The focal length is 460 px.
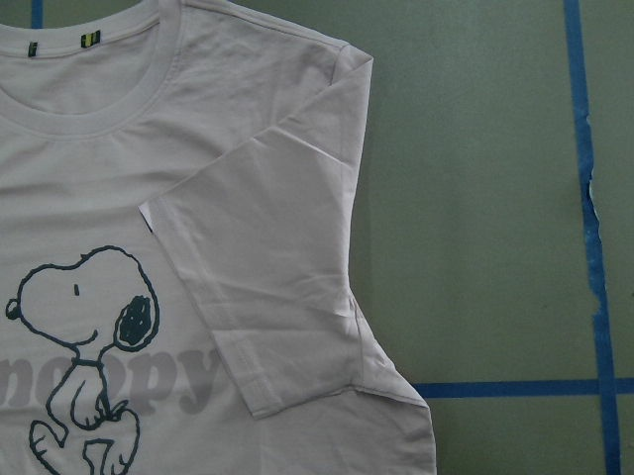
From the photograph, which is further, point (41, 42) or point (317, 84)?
point (41, 42)

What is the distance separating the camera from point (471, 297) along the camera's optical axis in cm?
30.7

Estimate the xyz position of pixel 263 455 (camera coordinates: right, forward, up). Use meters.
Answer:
(-0.038, 0.314, -0.151)

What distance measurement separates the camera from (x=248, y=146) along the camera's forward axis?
1.089ft

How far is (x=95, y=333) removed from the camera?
0.337m

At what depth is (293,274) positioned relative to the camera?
1.046 feet

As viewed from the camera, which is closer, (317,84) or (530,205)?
(530,205)

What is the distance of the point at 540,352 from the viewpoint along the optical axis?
11.75 inches

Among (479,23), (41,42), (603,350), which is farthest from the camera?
(41,42)

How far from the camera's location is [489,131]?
12.35 inches

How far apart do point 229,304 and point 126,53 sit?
0.685 feet

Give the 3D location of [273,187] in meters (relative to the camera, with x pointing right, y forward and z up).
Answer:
(-0.032, 0.327, 0.035)

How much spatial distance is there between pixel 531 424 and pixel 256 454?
0.184 metres

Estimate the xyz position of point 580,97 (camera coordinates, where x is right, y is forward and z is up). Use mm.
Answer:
(176, 308, 93)

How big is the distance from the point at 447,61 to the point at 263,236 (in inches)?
7.02

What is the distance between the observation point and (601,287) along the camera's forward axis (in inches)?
11.68

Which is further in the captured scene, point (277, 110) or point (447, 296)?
point (277, 110)

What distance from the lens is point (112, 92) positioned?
1.152 feet

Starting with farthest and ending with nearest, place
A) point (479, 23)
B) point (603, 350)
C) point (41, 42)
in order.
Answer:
point (41, 42) → point (479, 23) → point (603, 350)

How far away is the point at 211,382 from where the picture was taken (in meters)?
0.323

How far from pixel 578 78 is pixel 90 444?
42.8 centimetres

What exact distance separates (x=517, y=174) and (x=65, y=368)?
1.152 ft

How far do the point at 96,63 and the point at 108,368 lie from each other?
0.762ft
